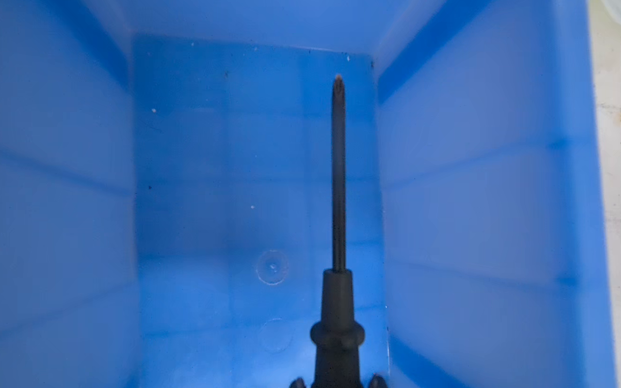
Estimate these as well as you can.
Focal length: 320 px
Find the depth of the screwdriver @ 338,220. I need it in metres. Looks like 0.091 m.
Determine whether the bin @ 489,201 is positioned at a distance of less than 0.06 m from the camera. no
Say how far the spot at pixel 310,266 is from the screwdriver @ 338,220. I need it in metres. Around 0.084 m, point to point.
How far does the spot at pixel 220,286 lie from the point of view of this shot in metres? It's roughly 0.161 m from the lens.
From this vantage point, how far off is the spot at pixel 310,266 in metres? Maybe 0.170 m.
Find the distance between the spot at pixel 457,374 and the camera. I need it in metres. About 0.113 m from the camera.
